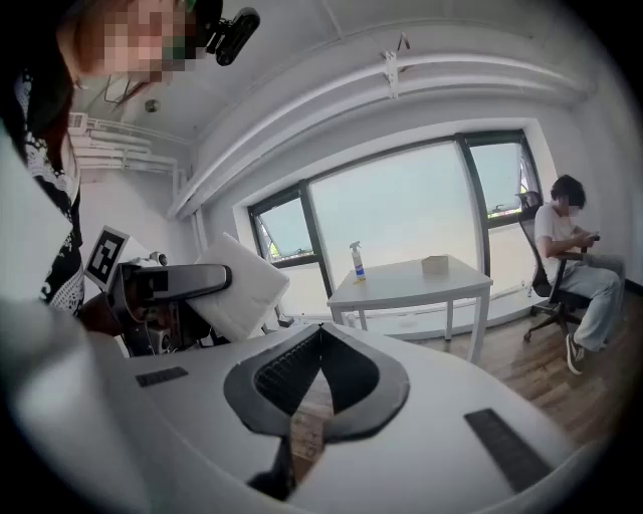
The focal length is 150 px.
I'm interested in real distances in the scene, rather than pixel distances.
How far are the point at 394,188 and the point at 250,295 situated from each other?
5.197 ft

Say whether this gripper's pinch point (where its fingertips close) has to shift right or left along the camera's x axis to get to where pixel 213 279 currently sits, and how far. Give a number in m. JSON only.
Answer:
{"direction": "left", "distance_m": 0.096}

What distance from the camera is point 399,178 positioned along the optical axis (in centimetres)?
130.8

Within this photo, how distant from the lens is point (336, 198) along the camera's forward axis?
158.0 cm

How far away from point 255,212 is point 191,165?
1.385 meters

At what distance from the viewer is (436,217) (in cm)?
123.6

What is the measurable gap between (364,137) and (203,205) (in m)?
2.272

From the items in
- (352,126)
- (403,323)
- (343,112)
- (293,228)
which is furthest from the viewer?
(293,228)

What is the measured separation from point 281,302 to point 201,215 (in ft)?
5.643

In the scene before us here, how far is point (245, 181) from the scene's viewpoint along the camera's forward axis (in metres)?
1.566

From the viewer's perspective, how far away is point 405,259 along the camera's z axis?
4.632 feet

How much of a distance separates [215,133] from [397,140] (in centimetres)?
211.8

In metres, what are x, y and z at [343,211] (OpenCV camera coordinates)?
(0.213, -0.450, 1.574)

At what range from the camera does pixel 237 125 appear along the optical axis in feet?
4.003

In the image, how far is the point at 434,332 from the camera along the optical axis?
1.088 m

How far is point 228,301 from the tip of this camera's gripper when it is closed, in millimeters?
89

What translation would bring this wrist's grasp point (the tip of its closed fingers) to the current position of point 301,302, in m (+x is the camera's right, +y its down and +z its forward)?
(-0.271, 0.592, 1.826)

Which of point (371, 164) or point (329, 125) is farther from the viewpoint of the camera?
point (371, 164)

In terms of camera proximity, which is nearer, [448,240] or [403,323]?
[448,240]

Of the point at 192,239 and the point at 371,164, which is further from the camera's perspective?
the point at 192,239

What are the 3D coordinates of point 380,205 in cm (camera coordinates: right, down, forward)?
(56.9, -48.2, 142.3)

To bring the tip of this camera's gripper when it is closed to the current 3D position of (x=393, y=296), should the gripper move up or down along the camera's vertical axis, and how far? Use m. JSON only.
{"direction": "down", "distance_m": 0.143}

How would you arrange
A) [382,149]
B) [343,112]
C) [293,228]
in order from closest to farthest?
[343,112] → [382,149] → [293,228]

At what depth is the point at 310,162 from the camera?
4.077 feet

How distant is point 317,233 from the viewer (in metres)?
1.629

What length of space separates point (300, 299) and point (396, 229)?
1.418 m

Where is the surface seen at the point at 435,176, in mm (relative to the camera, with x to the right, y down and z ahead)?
(1077, -743, 1169)
